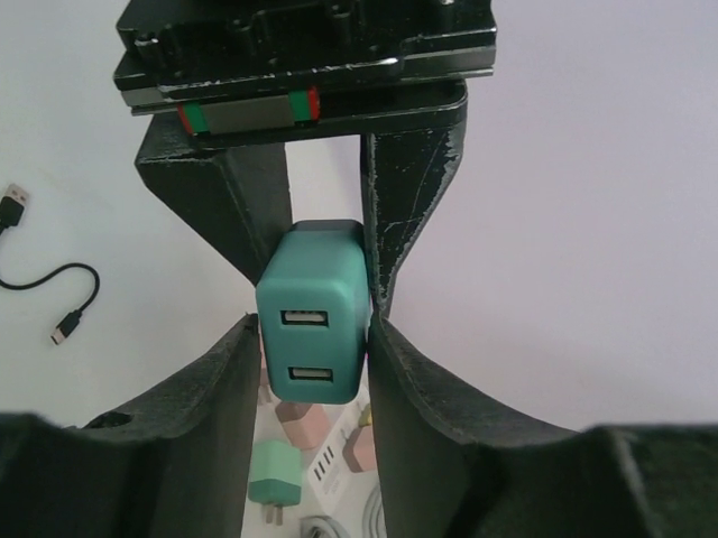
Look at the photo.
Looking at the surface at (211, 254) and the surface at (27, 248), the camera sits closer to the surface at (27, 248).
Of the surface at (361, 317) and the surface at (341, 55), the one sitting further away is the surface at (361, 317).
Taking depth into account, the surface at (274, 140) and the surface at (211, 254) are 34.9 cm apart.
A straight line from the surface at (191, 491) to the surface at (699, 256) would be 66.5 cm long.
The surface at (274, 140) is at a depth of 10.7 cm.
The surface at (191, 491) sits 6.2 cm from the camera.
